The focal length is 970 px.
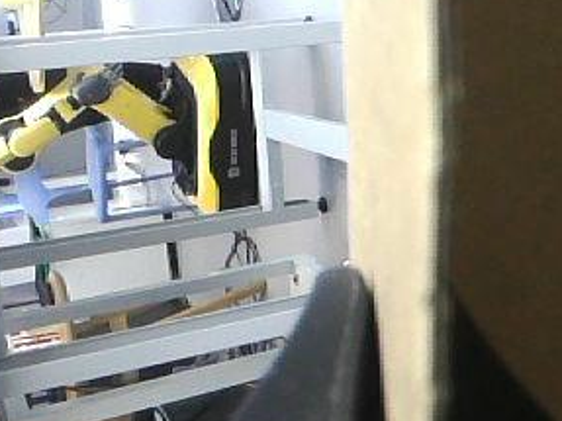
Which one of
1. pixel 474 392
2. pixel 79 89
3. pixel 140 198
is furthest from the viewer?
pixel 140 198

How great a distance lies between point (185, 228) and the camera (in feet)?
9.507

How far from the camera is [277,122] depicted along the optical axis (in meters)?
2.685

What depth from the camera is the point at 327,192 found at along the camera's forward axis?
2.879 meters

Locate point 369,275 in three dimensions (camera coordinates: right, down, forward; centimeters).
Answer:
(1.0, 0.7, 11.2)

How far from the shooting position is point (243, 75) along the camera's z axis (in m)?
3.120

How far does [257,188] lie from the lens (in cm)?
312.0

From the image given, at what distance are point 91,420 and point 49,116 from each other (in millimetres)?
1366

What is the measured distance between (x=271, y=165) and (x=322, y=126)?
52.5 cm

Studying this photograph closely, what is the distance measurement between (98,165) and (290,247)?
0.904 meters

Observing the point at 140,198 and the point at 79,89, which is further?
the point at 140,198

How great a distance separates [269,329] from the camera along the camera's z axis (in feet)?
6.130

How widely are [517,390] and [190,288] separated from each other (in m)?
2.812

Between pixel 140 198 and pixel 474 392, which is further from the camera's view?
pixel 140 198

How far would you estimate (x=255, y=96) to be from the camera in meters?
2.869

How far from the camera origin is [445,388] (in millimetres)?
85

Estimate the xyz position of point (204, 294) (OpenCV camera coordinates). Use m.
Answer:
(-0.224, 0.247, 2.992)

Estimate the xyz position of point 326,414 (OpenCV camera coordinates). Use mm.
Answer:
(4, 17, 86)

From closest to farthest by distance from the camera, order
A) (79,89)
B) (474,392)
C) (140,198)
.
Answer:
(474,392) → (79,89) → (140,198)

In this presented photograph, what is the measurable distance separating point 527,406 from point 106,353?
5.726ft

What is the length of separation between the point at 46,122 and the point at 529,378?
3.058 m

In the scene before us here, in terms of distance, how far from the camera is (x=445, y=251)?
8.7 centimetres
